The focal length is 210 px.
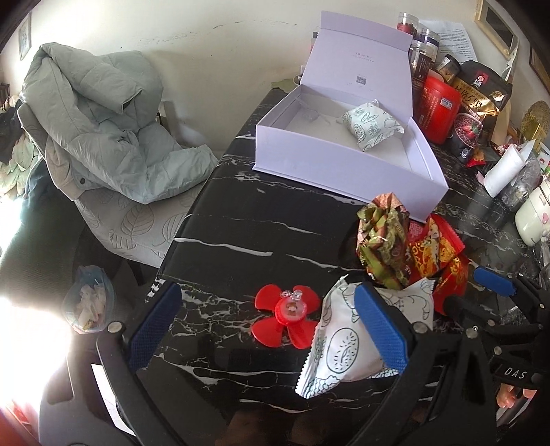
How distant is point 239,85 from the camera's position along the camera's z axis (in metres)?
0.60

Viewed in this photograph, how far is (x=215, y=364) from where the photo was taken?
12.0 cm

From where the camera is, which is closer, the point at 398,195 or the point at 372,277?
the point at 372,277

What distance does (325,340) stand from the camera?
0.11 m

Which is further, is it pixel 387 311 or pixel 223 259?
pixel 223 259

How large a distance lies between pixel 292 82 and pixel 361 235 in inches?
21.13

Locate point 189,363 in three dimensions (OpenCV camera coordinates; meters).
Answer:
(-0.057, 0.104, 0.119)

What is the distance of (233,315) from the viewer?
0.476 feet

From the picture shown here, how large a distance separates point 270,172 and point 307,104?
220mm

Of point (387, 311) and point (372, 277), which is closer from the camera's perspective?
point (387, 311)

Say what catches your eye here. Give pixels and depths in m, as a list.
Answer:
- white packet (343,350): 0.100 m
- red fan toy (287,314): 0.121 m

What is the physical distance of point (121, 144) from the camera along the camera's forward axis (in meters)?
0.47

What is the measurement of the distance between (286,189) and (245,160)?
7.1 cm

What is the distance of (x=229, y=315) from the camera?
145mm

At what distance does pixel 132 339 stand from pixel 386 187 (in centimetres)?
24.0

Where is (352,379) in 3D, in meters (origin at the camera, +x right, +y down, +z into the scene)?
(0.051, 0.096, 0.093)

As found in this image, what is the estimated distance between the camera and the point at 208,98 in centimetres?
65.2

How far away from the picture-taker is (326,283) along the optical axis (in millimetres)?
164
